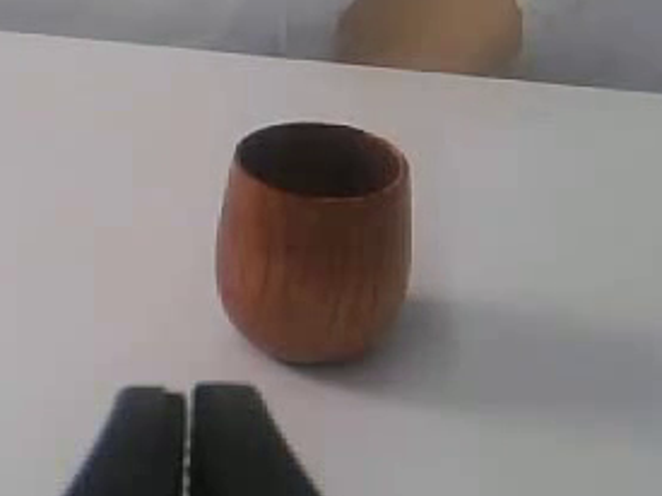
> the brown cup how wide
7.2 cm
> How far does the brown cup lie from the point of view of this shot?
42.6 cm
